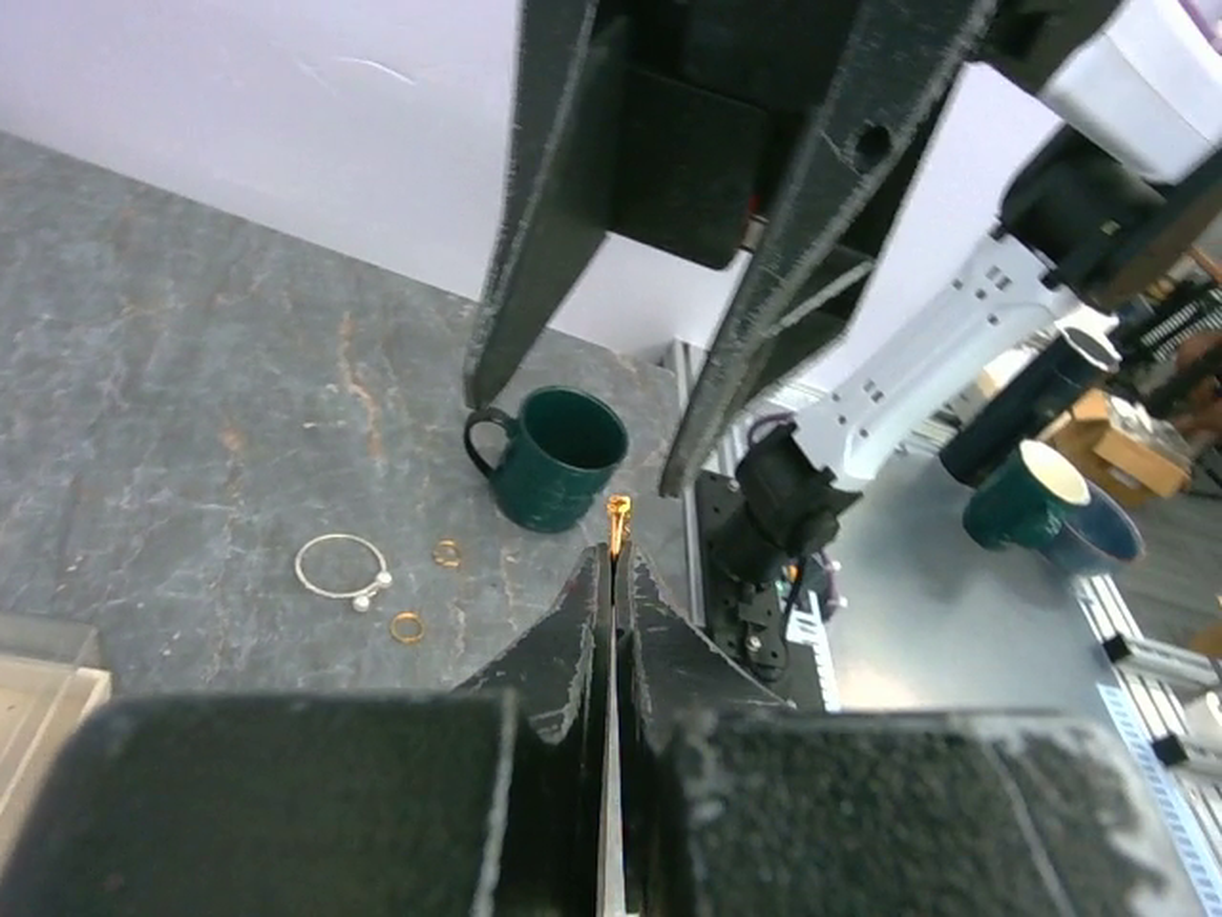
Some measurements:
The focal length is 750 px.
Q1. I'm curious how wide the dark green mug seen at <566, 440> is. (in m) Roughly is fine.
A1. 0.11 m

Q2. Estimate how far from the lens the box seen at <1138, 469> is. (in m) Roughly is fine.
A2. 2.77 m

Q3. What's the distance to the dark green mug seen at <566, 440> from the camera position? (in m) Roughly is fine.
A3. 0.61 m

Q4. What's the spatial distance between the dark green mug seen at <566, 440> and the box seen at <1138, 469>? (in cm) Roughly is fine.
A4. 293 cm

